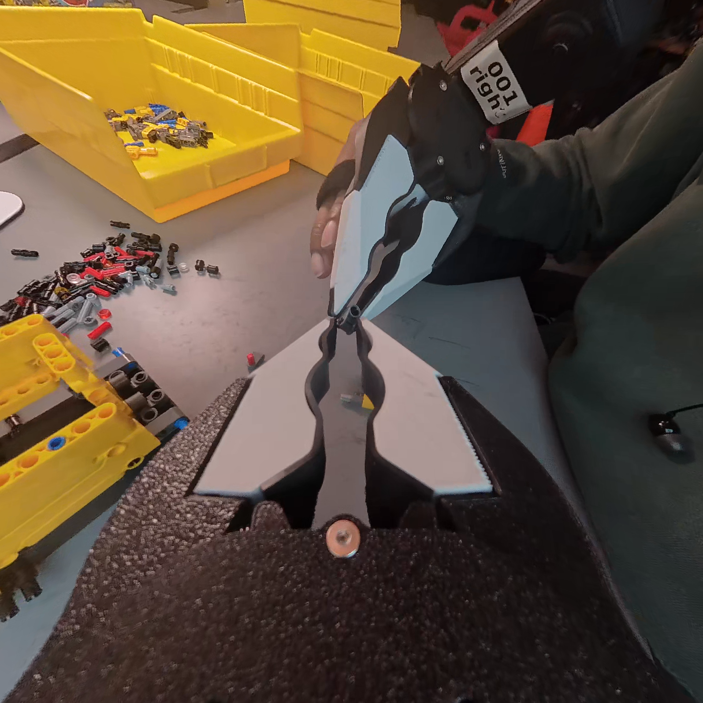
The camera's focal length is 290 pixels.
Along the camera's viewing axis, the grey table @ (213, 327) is 23 centimetres out.
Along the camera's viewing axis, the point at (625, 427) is 17 centimetres out.
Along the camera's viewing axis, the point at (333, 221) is 17 centimetres out.
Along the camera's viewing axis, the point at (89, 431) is 11 centimetres out.
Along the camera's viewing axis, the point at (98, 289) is 23 centimetres out.
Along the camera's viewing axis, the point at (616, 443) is 17 centimetres out.
